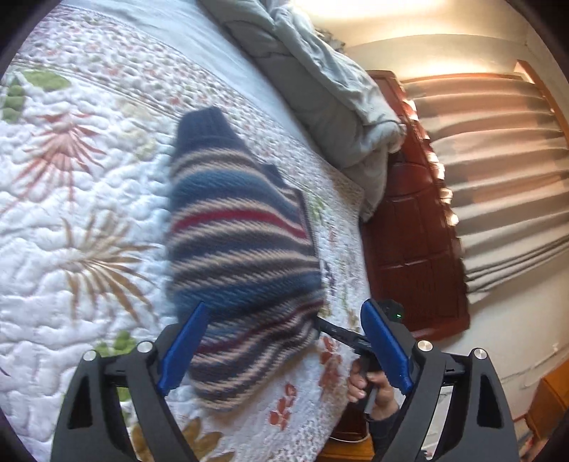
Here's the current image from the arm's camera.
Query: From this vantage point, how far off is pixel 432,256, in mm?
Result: Somewhere near 975 mm.
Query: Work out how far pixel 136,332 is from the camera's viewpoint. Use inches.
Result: It's 5.1 in away.
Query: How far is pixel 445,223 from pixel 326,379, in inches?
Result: I get 42.0 in.
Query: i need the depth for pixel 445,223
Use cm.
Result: 97.6 cm, roughly.
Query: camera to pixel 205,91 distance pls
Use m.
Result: The depth is 0.278 m.
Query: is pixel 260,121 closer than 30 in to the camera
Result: Yes
